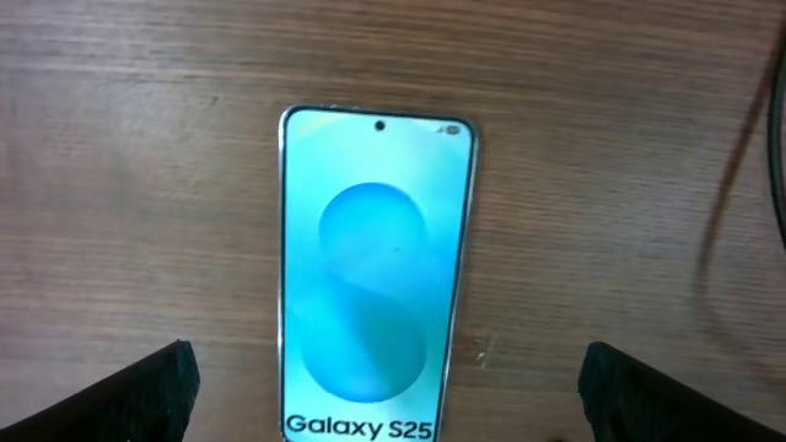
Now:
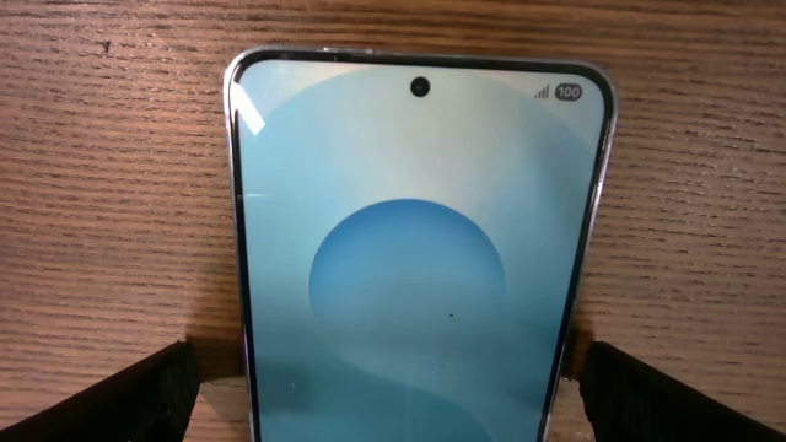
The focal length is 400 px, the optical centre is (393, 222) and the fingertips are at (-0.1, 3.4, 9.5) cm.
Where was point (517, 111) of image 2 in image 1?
[428, 139]
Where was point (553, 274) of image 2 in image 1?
[450, 227]
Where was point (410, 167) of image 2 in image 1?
[374, 166]
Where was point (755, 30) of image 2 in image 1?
[547, 101]
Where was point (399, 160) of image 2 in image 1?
[369, 162]
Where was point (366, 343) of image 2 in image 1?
[350, 265]
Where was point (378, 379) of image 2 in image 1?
[356, 288]
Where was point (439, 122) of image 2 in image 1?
[389, 144]
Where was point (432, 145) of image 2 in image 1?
[386, 155]
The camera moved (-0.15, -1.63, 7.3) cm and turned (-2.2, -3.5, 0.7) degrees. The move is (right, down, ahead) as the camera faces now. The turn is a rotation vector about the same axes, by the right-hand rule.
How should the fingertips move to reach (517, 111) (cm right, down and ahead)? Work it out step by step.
In image 1: (428, 139)
Lens distortion: small
Without the rotation = (428, 139) rotated by (2.2, 3.5, -0.7) degrees = (452, 122)
Parallax in x = 452 - 517 = -65 px
Pixels from centre = 452 - 393 = 59 px
Depth = (focal length · move right - pixels from centre · move ahead) / parallax = (400 · (-0.15) - 59 · 7.3) / (-65) = (-60 - 430.7) / (-65) = -490.7 / (-65) = 7.5 cm
Right of the camera = (x - centre x) · depth / focal length = (517 - 393) · 7.5 / 400 = 2.3 cm
Down from the camera = (y - centre y) · depth / focal length = (111 - 222) · 7.5 / 400 = -2.1 cm
Offset = (right, down, depth) - fingertips = (2.3, -2.1, 7.5) - (-0.1, 3.4, 9.5) = (2.4, -5.5, -2.0) cm
Would the fingertips close on that exact spot? no
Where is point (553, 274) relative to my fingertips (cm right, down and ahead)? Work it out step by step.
In image 1: (450, 227)
Lens distortion: small
Without the rotation = (450, 227) rotated by (2.2, 3.5, -0.7) degrees = (475, 211)
Parallax in x = 475 - 553 = -78 px
Pixels from centre = 475 - 393 = 82 px
Depth = (focal length · move right - pixels from centre · move ahead) / parallax = (400 · (-0.15) - 82 · 7.3) / (-78) = (-60 - 598.6) / (-78) = -658.6 / (-78) = 8.4 cm
Right of the camera = (x - centre x) · depth / focal length = (553 - 393) · 8.4 / 400 = 3.4 cm
Down from the camera = (y - centre y) · depth / focal length = (274 - 222) · 8.4 / 400 = 1.1 cm
Offset = (right, down, depth) - fingertips = (3.4, 1.1, 8.4) - (-0.1, 3.4, 9.5) = (3.5, -2.3, -1.1) cm
Would the fingertips close on that exact spot? no
